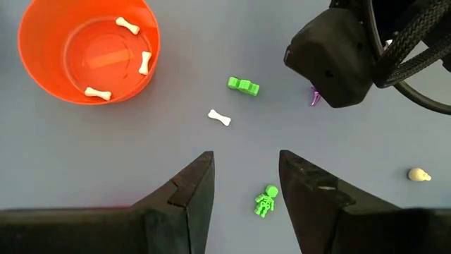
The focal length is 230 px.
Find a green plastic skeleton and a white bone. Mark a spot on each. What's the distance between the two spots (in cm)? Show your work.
Green plastic skeleton: at (265, 200), depth ~ 24.5 cm
White bone: at (213, 115), depth ~ 25.4 cm
Offset in the image plane ~ 10.7 cm
Depth offset = 25.4 - 24.5 = 0.9 cm
Distance = sqrt(offset in the image plane**2 + depth offset**2) = sqrt(10.7**2 + 0.9**2) = 10.7 cm
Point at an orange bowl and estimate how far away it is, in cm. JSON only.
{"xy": [80, 51], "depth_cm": 24.0}
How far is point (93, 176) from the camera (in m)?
0.234
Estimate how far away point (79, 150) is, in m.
0.234
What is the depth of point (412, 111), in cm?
29.3
